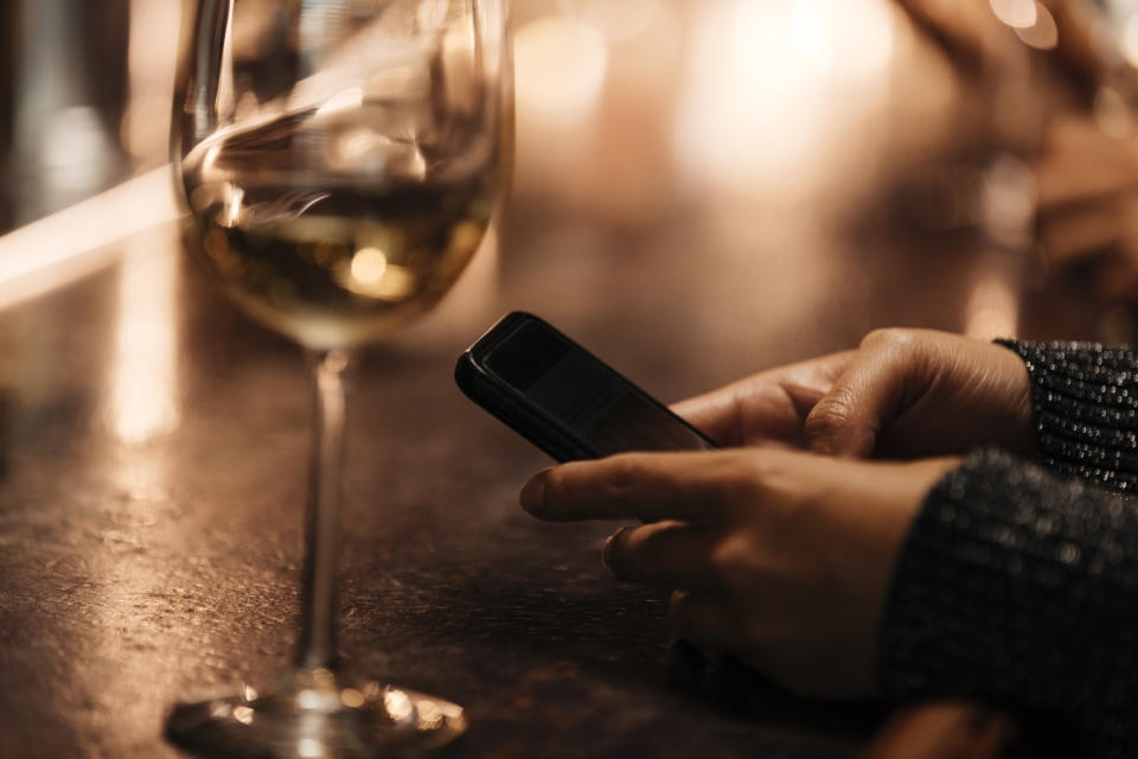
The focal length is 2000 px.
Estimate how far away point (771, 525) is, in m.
0.570
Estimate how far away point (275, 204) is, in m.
0.505
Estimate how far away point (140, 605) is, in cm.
60.8
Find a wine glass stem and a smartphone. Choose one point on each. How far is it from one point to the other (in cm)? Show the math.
Wine glass stem: at (323, 512), depth ~ 51.3 cm
Smartphone: at (566, 394), depth ~ 65.7 cm
Difference in the image plane ~ 6.9 cm
Depth difference = 65.7 - 51.3 = 14.4 cm
Distance = sqrt(difference in the image plane**2 + depth difference**2) = sqrt(6.9**2 + 14.4**2) = 16.0 cm
